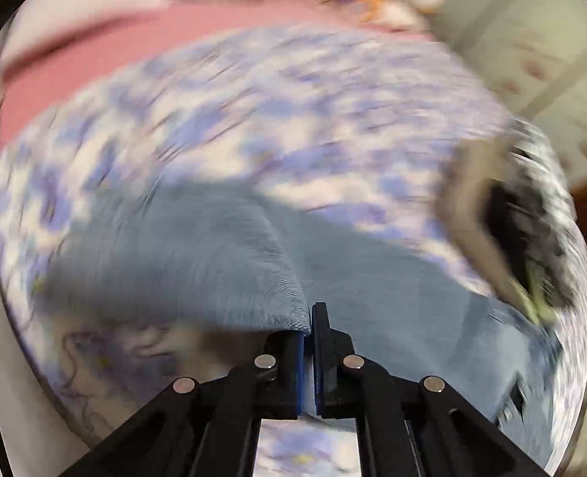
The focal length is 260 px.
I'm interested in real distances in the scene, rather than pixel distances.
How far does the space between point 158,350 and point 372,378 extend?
159 millimetres

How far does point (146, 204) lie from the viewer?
7.77 inches

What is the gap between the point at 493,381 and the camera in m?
0.234

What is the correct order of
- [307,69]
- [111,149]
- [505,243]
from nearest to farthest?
[111,149], [505,243], [307,69]

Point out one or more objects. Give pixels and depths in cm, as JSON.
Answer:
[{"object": "floral bedspread", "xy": [262, 128], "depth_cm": 26.6}]

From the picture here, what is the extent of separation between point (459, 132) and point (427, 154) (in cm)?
22.0

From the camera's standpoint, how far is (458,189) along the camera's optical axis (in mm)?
326

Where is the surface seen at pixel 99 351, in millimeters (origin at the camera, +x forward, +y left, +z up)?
(141, 147, -83)

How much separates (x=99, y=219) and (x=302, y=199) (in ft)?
0.626

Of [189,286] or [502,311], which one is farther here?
[502,311]

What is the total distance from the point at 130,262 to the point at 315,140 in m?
0.230

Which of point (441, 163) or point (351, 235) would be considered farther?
point (441, 163)

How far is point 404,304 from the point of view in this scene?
23.4 cm

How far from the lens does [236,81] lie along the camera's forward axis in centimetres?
28.5

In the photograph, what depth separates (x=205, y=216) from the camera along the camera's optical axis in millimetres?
204

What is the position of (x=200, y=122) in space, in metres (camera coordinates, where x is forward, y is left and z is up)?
(0.246, 0.100, 0.125)

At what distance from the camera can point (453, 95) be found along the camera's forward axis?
0.593 meters

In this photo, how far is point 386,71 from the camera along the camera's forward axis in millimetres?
455
